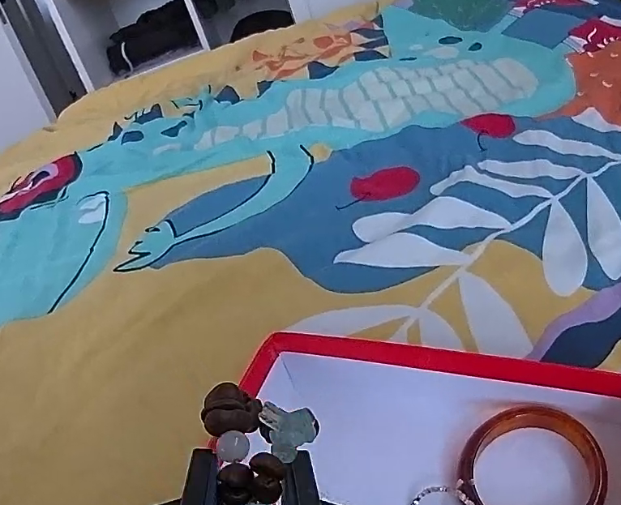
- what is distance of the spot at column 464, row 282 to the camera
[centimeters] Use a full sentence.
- In this image, the depth of the spot at column 464, row 282 is roughly 32.0 centimeters.
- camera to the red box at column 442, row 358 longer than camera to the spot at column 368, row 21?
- No.
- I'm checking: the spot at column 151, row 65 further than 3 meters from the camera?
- No.
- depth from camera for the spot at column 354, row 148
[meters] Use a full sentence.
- Along the camera's viewing axis, the spot at column 354, row 148 is 0.512 meters out.
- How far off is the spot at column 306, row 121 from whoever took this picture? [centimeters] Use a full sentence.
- In this image, the depth of the spot at column 306, row 121 is roughly 60.1 centimeters.
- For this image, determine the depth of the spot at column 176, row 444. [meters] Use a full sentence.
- Measured from the camera, the spot at column 176, row 444 is 0.274 meters away.
